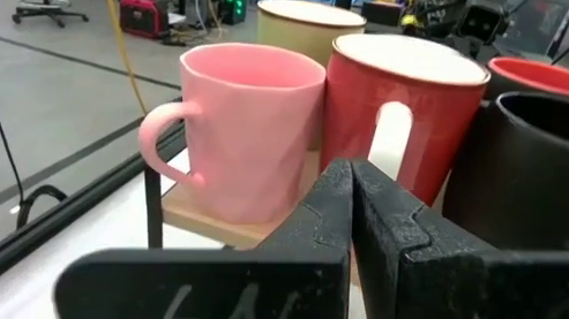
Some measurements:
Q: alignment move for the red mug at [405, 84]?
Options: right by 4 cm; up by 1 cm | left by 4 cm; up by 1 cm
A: right by 4 cm; up by 1 cm
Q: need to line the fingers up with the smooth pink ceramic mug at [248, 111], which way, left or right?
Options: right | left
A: left
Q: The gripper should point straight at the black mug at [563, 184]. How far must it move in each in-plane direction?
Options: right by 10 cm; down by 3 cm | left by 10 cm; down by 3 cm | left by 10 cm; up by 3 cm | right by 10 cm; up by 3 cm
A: right by 10 cm; down by 3 cm
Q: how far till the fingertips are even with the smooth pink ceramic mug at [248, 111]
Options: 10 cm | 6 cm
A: 10 cm
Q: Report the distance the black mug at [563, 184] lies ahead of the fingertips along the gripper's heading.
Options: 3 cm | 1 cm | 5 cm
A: 5 cm
